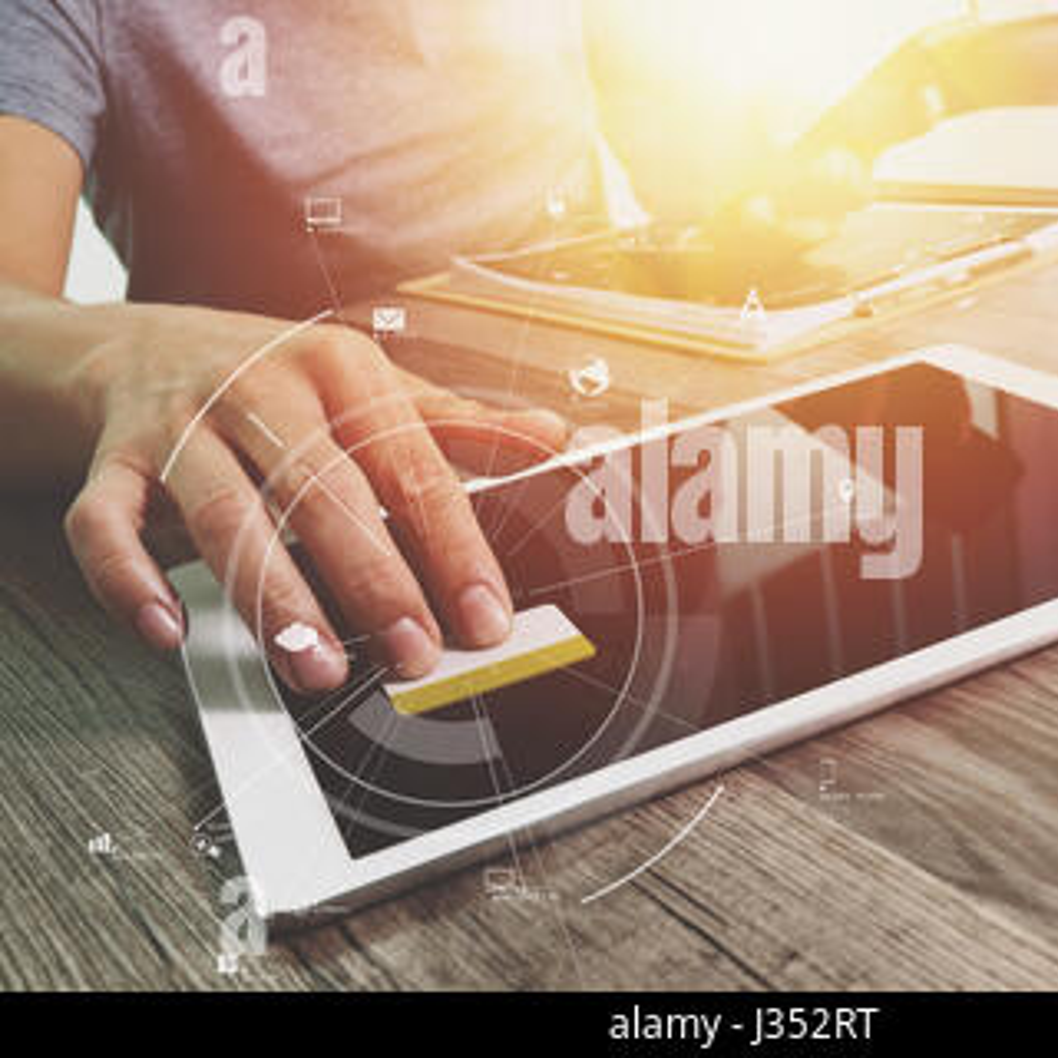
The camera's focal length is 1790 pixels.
What is the direct line distance between the gold credit card @ [497, 662] and the digital tablet @ [738, 606] (centimetres)?
=> roughly 5.8 cm
